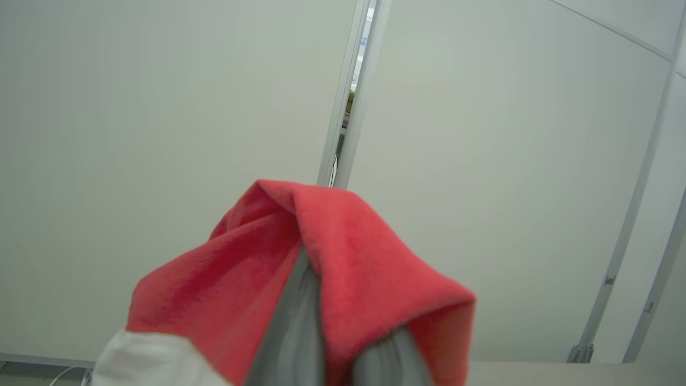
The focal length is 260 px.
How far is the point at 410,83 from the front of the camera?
64.1 cm

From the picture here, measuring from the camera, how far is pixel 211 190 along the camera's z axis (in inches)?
23.38

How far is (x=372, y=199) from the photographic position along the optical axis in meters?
0.68

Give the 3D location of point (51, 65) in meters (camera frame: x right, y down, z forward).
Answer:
(-0.577, -0.254, 0.485)

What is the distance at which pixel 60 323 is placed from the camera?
0.57 metres

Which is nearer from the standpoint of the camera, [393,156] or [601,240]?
[393,156]

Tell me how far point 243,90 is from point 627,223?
4.299 feet

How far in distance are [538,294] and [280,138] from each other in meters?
0.96

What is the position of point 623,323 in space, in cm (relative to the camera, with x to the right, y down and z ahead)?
(101.8, 47.0, 86.9)

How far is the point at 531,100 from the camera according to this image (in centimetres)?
71.1

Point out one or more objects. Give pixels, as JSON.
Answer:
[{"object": "red garment", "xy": [348, 258]}]

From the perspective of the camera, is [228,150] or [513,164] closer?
[228,150]

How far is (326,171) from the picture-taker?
64.6 centimetres

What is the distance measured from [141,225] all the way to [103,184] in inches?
4.53

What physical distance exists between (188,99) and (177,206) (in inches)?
9.29

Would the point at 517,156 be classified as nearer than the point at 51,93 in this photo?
No

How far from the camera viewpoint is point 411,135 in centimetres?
66.7

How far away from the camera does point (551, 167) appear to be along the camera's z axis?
76.6 cm
